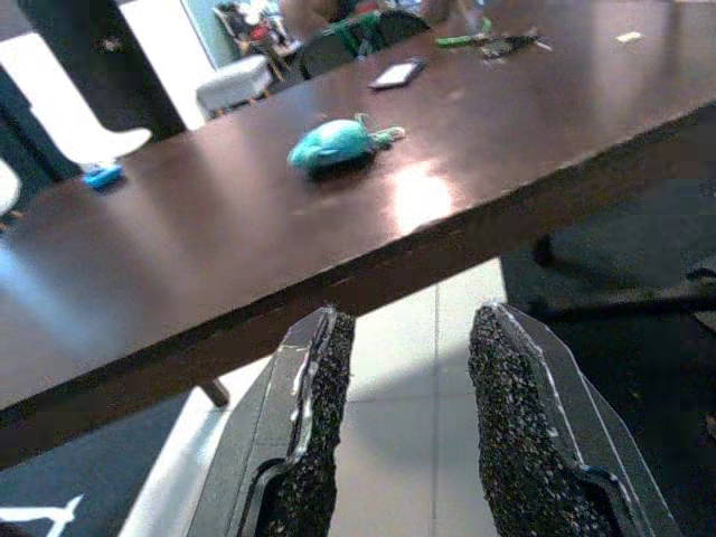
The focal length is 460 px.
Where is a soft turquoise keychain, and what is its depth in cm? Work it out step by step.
Pixel: (339, 140)
Opposite edges: (339, 119), (349, 159)
Apparent size = √((349 - 339)² + (159 - 119)²) = 41 px
Actual size ≈ 4.6 cm
Distance from the camera = focal length × actual size / apparent size = 460 × 4.6 / 41 = 51.6 cm
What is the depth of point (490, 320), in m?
0.10
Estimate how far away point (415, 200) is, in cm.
37.4
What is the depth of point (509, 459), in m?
0.08
